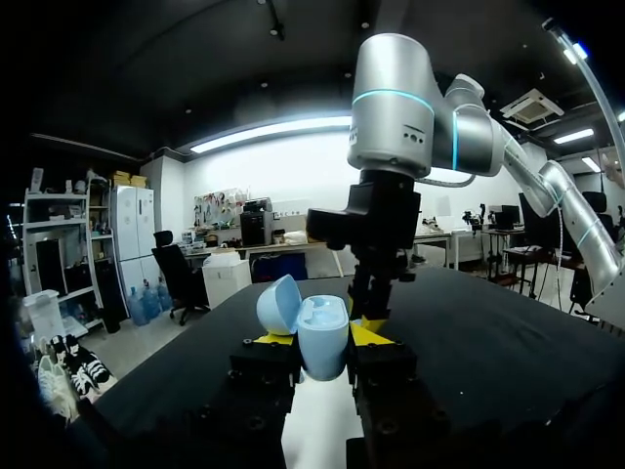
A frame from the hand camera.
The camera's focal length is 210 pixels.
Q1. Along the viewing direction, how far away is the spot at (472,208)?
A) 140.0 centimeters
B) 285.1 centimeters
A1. B) 285.1 centimeters

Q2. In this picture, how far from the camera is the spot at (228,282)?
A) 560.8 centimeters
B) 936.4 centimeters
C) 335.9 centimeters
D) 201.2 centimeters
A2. D) 201.2 centimeters

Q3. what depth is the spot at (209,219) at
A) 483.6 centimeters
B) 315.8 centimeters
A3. B) 315.8 centimeters

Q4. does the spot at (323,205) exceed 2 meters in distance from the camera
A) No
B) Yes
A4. B) Yes

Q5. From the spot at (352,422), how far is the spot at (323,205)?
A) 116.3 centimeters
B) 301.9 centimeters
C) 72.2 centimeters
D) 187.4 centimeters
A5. B) 301.9 centimeters

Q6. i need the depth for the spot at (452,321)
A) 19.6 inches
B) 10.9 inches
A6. B) 10.9 inches

